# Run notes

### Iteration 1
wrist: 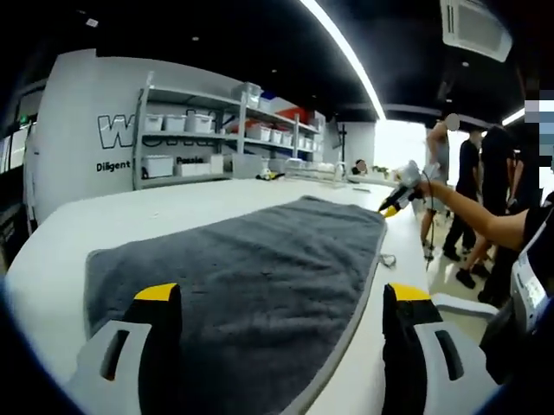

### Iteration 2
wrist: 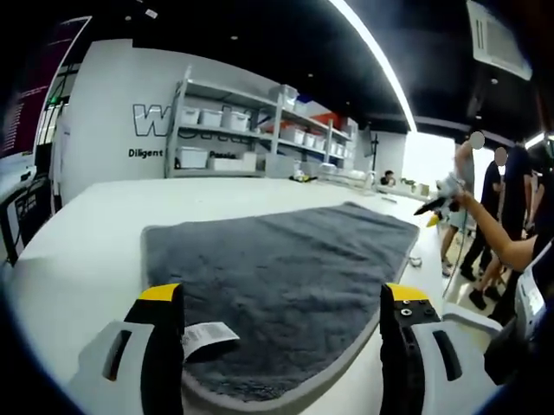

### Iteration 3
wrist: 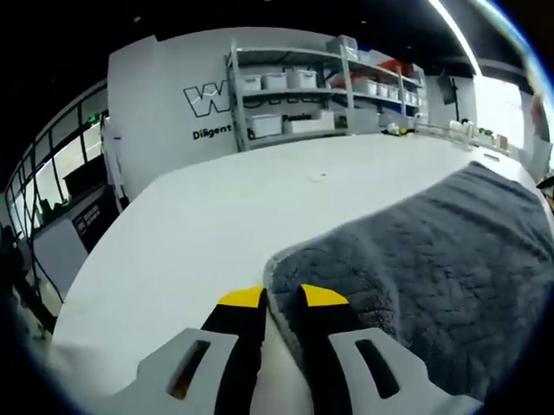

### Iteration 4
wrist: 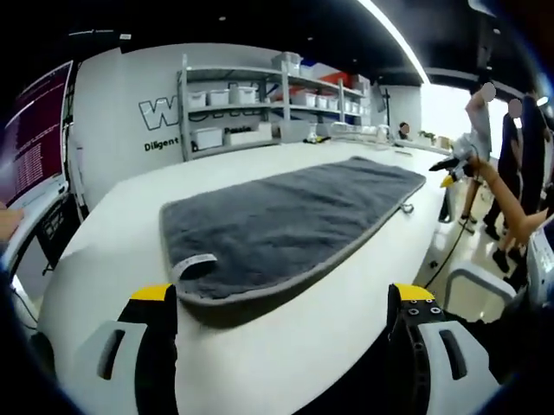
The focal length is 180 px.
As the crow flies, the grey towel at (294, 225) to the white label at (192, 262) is 15 cm.
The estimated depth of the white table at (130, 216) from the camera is 33 cm.
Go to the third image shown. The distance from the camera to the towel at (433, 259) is 11 cm.
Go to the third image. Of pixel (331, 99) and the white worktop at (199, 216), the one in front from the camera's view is the white worktop at (199, 216).
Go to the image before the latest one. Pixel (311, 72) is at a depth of 180 cm.
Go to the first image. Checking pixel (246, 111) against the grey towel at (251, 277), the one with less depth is the grey towel at (251, 277).
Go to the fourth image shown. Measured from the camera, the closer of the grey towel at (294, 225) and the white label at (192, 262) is the white label.
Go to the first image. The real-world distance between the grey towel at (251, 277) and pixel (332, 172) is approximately 111 cm.
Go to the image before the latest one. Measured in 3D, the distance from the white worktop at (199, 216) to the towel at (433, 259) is 30 cm.
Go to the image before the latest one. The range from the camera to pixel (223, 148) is 235 cm.
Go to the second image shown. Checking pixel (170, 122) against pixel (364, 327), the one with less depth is pixel (364, 327).
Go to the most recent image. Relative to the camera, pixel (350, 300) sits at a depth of 14 cm.
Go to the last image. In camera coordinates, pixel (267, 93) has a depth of 289 cm.
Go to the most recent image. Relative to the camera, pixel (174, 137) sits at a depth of 222 cm.
